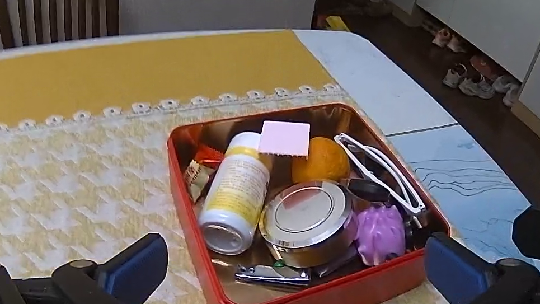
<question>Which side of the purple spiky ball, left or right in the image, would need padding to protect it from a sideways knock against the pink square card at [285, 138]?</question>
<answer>left</answer>
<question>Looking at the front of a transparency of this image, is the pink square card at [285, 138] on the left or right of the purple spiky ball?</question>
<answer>left</answer>
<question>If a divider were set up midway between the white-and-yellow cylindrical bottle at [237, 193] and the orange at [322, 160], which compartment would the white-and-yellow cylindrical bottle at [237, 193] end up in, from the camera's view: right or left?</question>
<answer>left</answer>
